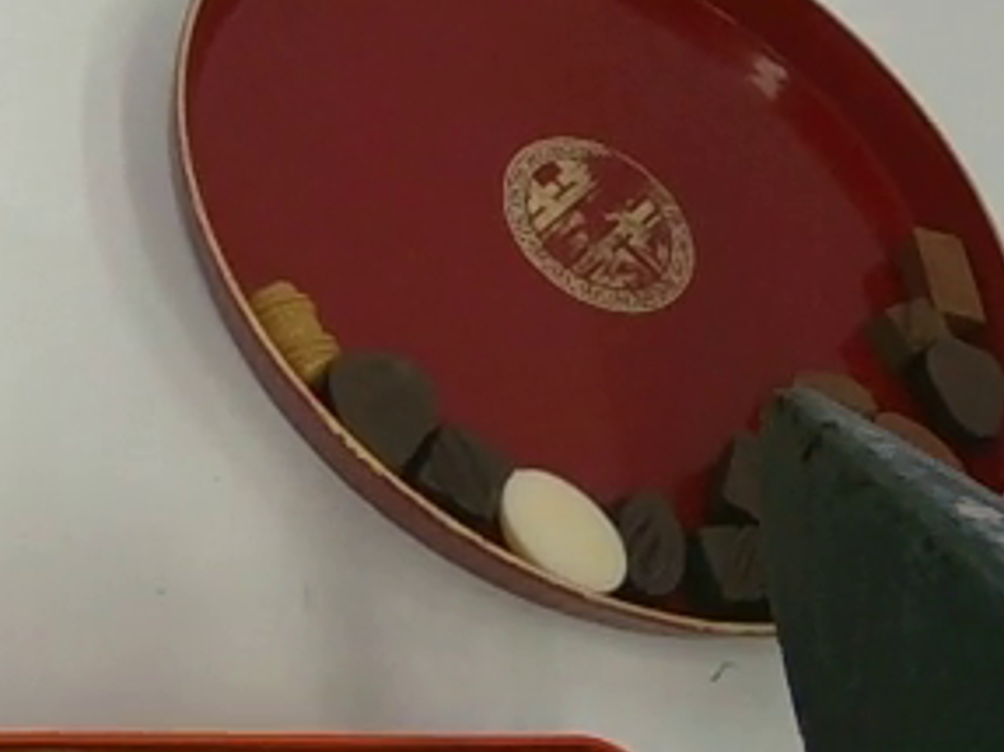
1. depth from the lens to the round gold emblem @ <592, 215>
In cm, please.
50.2 centimetres
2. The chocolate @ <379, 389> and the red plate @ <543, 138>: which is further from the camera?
the red plate
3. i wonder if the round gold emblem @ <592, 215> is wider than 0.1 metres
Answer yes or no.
no
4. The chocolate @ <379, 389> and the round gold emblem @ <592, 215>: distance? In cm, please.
12.8 centimetres
